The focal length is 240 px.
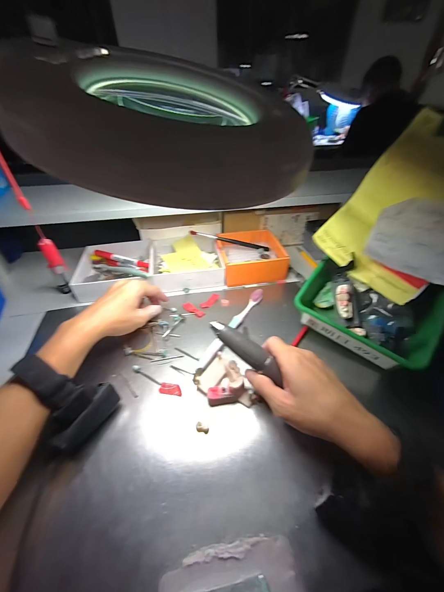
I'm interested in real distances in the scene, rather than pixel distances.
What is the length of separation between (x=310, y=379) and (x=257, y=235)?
0.358m

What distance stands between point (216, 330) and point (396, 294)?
0.235 meters

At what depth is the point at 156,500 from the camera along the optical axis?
220 mm

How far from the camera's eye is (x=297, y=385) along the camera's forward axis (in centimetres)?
22.8

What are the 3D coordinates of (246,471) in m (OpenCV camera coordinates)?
(0.024, 0.172, 0.235)

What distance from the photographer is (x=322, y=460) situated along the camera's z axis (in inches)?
9.27

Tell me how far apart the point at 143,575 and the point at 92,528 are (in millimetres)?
55

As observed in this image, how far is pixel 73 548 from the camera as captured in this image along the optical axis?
0.642 ft

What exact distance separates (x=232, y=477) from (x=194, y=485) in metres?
0.036

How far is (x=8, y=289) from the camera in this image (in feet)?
1.654

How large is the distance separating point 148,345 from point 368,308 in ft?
1.029

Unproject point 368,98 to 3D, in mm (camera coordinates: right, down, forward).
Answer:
(814, -1095, 1332)

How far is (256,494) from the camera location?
0.223 m

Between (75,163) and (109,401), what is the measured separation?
9.35 inches

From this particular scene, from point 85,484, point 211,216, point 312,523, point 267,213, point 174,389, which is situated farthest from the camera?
point 211,216

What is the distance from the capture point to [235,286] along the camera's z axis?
17.97 inches

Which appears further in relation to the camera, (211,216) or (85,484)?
(211,216)

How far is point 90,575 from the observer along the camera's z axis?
187 mm

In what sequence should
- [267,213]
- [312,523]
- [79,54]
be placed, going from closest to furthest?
[79,54]
[312,523]
[267,213]

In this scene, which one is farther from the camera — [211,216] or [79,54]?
[211,216]

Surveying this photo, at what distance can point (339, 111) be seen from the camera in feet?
5.320

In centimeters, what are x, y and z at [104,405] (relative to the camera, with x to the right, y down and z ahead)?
(-12.7, 11.9, 26.1)

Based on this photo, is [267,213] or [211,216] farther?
[211,216]
